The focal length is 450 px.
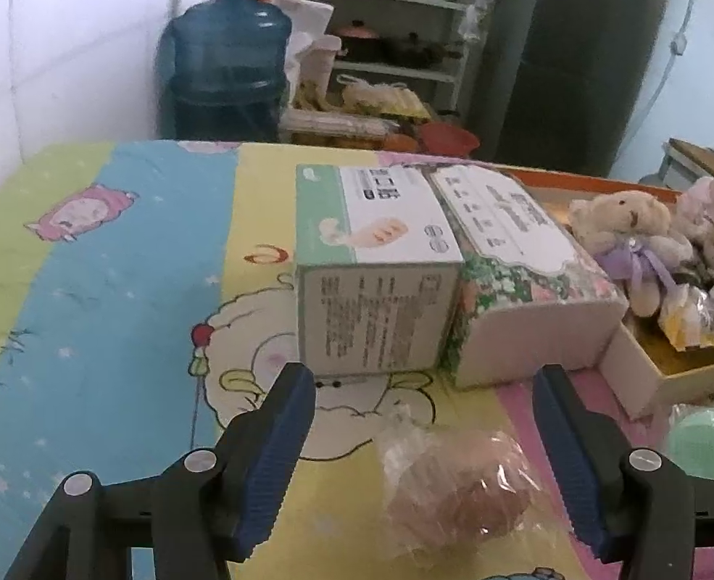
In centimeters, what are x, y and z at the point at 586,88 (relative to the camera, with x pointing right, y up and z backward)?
(102.6, 92.0, -170.3)

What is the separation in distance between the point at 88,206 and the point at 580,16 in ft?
6.459

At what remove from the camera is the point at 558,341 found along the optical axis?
0.626ft

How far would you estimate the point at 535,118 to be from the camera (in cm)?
178.7

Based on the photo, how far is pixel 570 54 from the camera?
1589 mm

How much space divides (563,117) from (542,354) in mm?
1990

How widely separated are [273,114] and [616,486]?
996 millimetres

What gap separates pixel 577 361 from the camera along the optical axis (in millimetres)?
206

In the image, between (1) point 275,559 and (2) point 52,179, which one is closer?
(1) point 275,559

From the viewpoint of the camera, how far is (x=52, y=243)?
254 millimetres

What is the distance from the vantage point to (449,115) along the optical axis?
194.2 cm

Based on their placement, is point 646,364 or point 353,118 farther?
point 353,118

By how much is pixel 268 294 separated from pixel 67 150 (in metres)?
0.302

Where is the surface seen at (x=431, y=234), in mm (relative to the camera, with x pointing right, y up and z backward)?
(30, 23, -181)

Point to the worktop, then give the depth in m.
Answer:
(74, 341), 0.198 m

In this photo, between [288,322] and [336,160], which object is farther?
[336,160]

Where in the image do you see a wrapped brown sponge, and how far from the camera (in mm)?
(458,493), 125 mm

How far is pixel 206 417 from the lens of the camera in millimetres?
178

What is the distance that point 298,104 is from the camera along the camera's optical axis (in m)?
1.257
